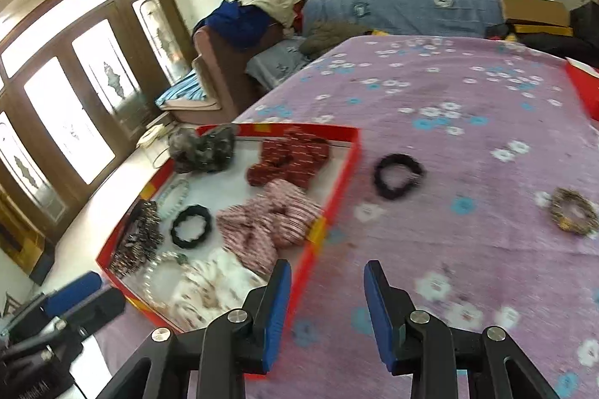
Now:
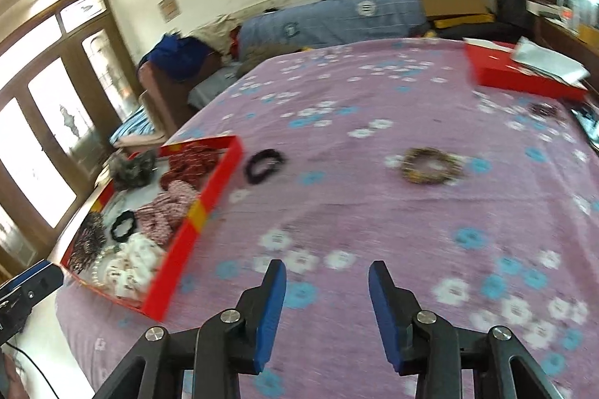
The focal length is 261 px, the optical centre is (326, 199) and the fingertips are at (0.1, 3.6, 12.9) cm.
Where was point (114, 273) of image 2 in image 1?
[188, 308]
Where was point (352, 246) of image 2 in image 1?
[518, 302]
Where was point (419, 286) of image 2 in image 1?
[569, 347]
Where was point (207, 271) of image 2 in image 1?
[337, 319]
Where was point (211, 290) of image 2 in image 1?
[349, 348]
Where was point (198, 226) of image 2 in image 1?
[318, 250]
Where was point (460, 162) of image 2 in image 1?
[595, 212]
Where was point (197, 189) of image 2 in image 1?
[310, 198]
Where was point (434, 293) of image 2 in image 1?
[578, 355]
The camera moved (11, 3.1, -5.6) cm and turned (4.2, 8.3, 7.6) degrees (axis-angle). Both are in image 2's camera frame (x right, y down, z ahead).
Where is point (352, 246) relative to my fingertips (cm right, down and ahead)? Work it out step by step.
Same point in image 1: (518, 302)
Lens distortion: too large to triangulate
Depth ≈ 21.6 cm
Right of the camera = (x - centre x) · depth / focal length = (352 - 326) · 21.6 / 261 = 2.2 cm
Down from the camera = (y - centre y) · depth / focal length = (246 - 199) · 21.6 / 261 = 3.9 cm
From the fingertips = (right, down, depth) - fingertips = (2.2, 3.9, 21.6) - (0.1, 3.6, 12.9) = (2.1, 0.3, 8.7) cm
Is that point where the fingertips would close? no
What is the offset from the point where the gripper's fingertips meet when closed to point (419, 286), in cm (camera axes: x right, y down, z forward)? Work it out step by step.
Same point in image 1: (569, 347)
Lens distortion: too large to triangulate
Depth ≈ 17.8 cm
Right of the camera ≈ 7.0 cm
Down from the camera ≈ 6.5 cm
From the fingertips = (right, down, depth) - fingertips = (7.0, 6.5, 17.8) - (0.1, 3.6, 12.9) = (6.9, 2.9, 4.9) cm
Is that point where the fingertips would close? no
